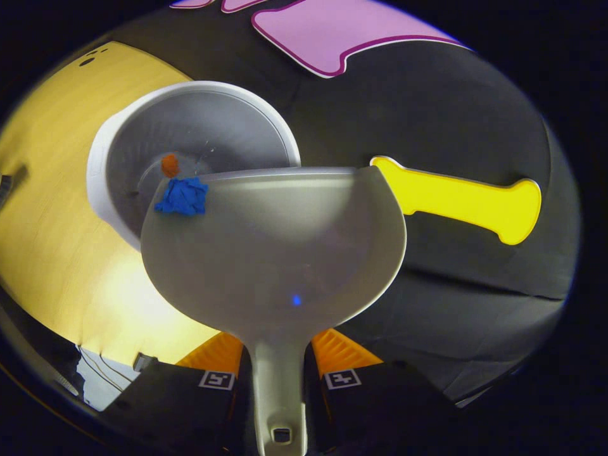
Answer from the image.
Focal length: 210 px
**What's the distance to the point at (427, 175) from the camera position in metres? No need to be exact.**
Roughly 0.24 meters.

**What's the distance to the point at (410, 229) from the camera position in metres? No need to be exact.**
Roughly 0.40 meters.

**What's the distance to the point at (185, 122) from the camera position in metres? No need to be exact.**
Roughly 0.20 meters.

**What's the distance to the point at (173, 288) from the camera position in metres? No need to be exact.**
Roughly 0.12 meters.

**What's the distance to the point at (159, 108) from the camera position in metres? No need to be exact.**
Roughly 0.14 meters.

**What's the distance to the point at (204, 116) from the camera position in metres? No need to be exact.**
Roughly 0.21 meters.

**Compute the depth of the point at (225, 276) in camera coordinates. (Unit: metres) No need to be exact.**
Roughly 0.16 meters.

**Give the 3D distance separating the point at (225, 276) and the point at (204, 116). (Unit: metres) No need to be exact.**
Roughly 0.24 meters.

